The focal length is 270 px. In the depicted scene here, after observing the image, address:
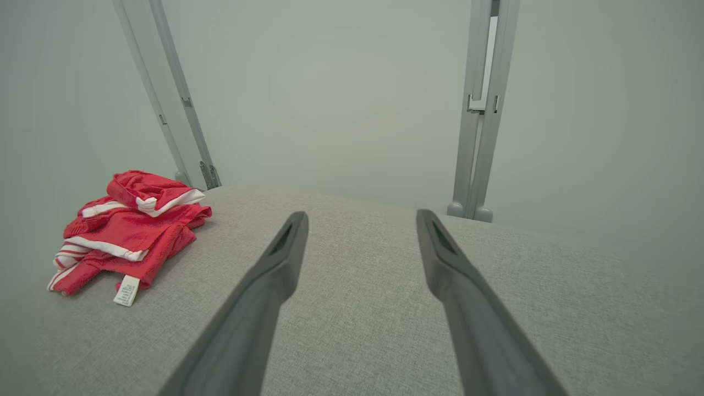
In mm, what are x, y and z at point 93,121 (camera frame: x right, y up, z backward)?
(-784, 229, -796)

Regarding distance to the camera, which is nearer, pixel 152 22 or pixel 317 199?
pixel 317 199

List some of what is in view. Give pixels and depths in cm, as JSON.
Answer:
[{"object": "garment", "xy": [127, 230], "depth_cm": 34.0}]

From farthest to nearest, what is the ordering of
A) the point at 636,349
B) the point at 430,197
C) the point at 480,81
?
the point at 430,197, the point at 480,81, the point at 636,349

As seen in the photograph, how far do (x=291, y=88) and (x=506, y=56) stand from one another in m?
0.544

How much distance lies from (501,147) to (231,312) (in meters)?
0.646

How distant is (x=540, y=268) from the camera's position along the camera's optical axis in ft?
0.989

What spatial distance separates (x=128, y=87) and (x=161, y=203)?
0.755m

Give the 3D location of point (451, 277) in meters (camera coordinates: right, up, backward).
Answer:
(0.029, -0.024, -0.079)

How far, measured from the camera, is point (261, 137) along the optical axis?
0.931 metres

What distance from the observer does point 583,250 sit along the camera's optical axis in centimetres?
33.0

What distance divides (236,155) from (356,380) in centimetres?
98.8

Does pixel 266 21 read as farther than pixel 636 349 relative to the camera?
Yes

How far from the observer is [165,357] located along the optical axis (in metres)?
0.243

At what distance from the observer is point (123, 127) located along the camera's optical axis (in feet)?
2.848

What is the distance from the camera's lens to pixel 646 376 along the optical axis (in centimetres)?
19.0

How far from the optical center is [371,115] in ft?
2.296

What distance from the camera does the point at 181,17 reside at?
864 millimetres
